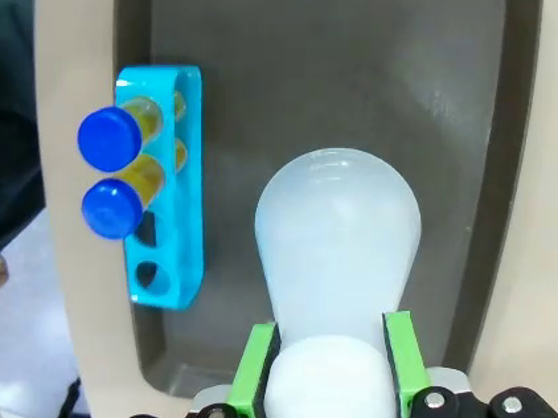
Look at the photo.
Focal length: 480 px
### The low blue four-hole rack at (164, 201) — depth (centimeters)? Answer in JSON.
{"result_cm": 31.0}

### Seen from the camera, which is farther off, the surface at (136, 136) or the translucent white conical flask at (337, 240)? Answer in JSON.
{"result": "surface at (136, 136)"}

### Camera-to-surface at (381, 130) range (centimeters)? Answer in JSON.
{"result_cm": 33.0}

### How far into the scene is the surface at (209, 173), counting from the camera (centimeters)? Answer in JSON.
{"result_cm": 35.7}

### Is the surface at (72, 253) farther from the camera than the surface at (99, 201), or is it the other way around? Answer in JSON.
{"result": "surface at (72, 253)"}

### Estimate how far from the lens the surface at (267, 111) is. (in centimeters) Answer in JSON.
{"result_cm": 33.5}

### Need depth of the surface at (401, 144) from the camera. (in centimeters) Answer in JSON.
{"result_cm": 33.2}

